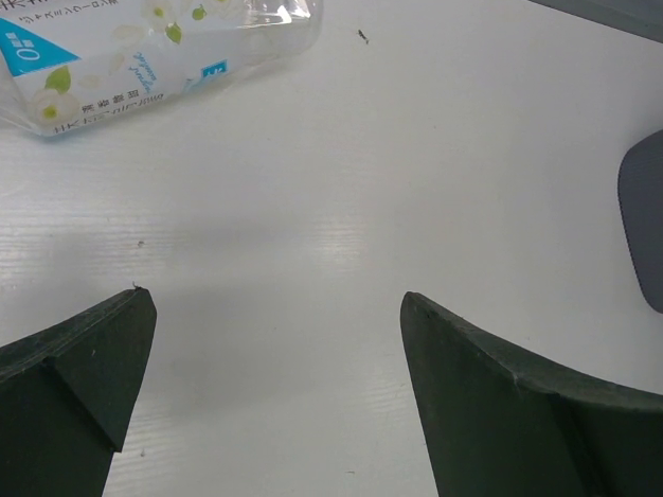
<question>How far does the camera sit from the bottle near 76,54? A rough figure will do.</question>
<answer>20cm</answer>
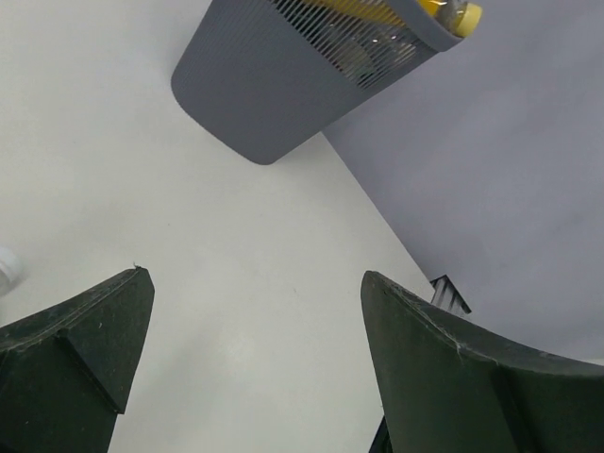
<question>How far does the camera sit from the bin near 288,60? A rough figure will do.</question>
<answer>45cm</answer>
